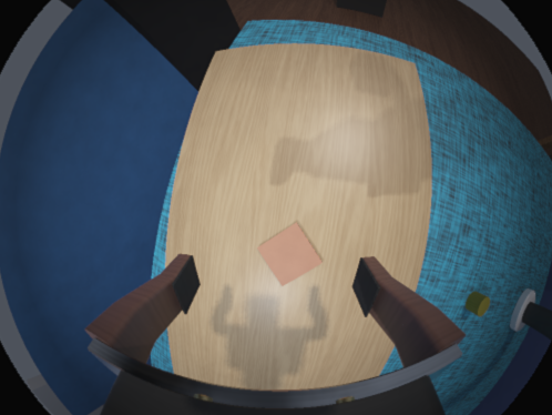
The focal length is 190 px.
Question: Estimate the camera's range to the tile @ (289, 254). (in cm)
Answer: 19.6 cm

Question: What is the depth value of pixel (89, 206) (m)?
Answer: 0.326 m

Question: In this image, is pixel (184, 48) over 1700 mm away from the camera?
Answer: no

